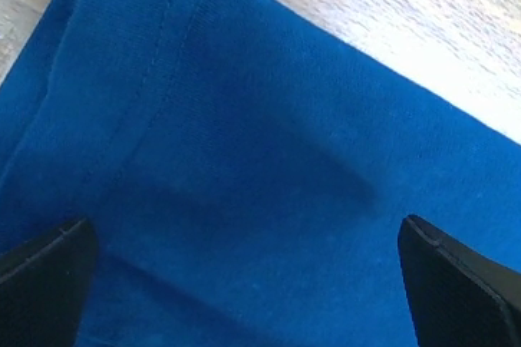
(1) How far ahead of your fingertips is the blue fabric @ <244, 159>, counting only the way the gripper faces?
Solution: 0.017 metres
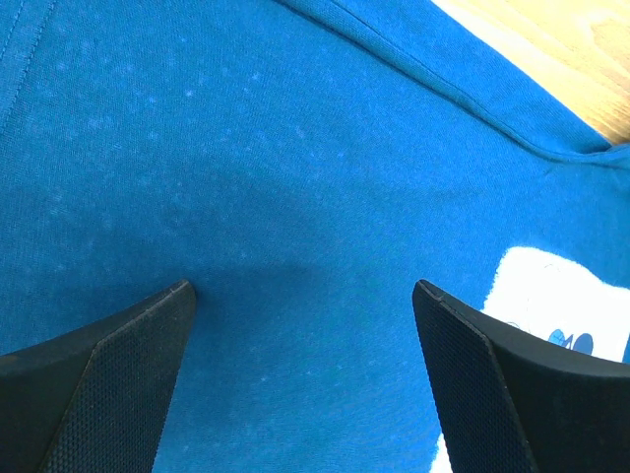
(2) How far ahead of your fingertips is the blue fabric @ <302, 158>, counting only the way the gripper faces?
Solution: 0.054 metres
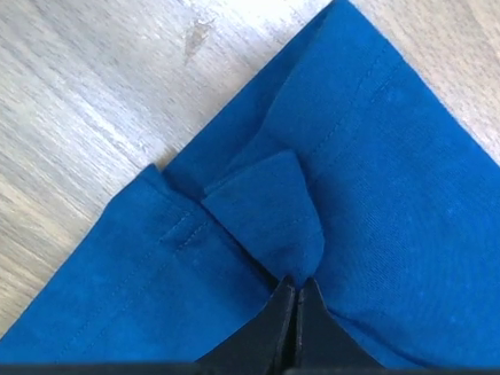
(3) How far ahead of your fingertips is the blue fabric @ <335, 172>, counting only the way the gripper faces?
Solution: 0.033 metres
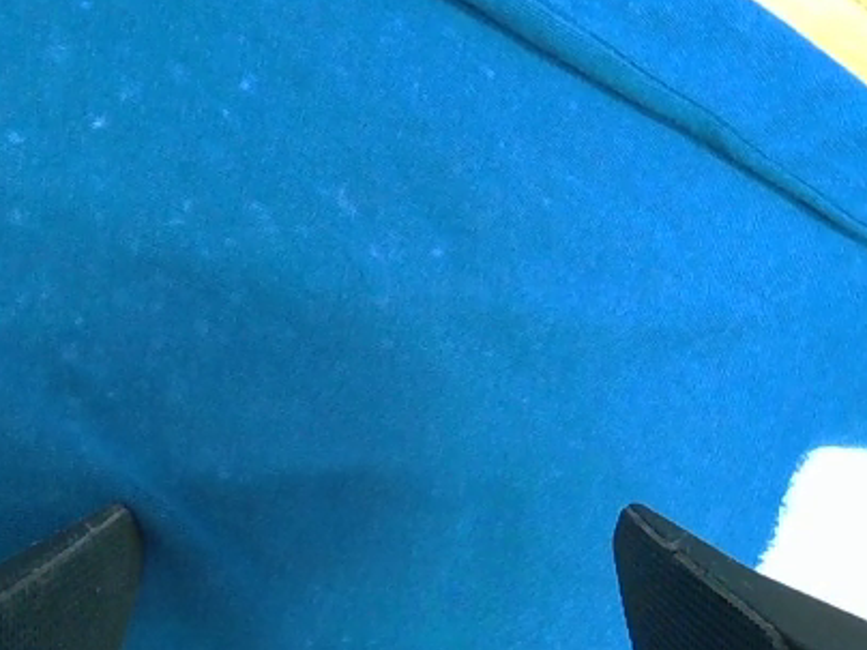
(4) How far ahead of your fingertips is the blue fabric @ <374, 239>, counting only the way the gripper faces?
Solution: 0.054 metres
